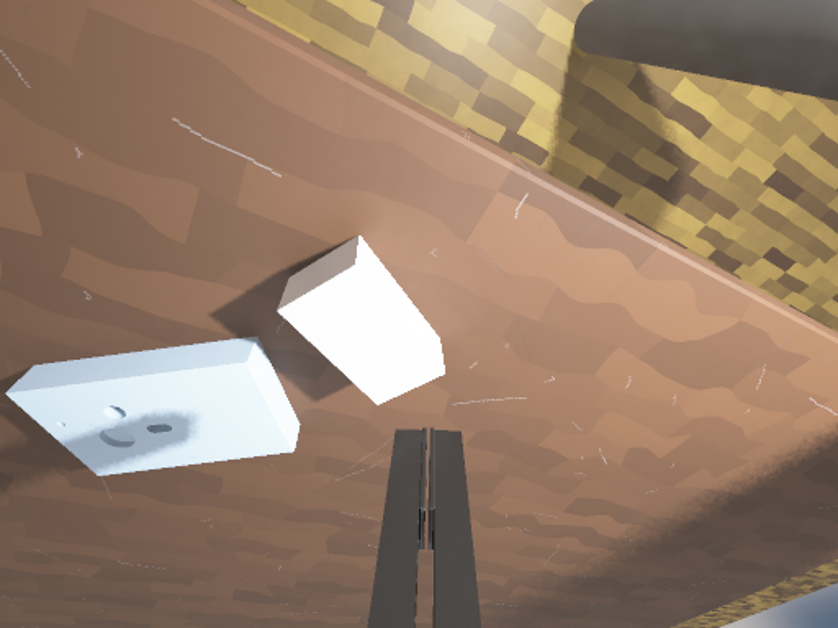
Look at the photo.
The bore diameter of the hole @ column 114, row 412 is 1.0 cm.
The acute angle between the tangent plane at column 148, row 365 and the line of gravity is 0°.
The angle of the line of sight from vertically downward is 37°.
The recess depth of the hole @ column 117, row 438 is 0.4 cm.
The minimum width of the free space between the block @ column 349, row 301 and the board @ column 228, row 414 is 3.7 cm.
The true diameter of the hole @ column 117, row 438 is 1.7 cm.
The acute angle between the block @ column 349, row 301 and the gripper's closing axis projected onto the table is 59°.
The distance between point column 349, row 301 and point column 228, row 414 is 10.4 cm.
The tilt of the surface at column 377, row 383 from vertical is 90°.
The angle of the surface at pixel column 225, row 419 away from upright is 90°.
